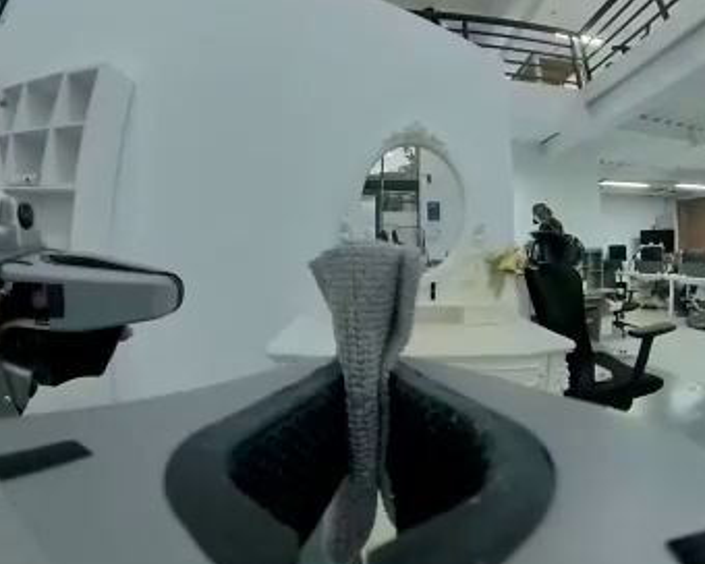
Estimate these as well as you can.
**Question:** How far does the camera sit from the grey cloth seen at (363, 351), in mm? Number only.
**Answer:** 104

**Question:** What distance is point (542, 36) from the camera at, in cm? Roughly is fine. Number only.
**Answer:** 259

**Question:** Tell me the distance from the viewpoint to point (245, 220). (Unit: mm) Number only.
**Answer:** 1351

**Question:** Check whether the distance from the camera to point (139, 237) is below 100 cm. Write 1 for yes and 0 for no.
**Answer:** 0

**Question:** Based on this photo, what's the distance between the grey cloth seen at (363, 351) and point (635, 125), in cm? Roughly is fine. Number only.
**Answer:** 441

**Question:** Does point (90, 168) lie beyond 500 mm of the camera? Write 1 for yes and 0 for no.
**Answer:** 1

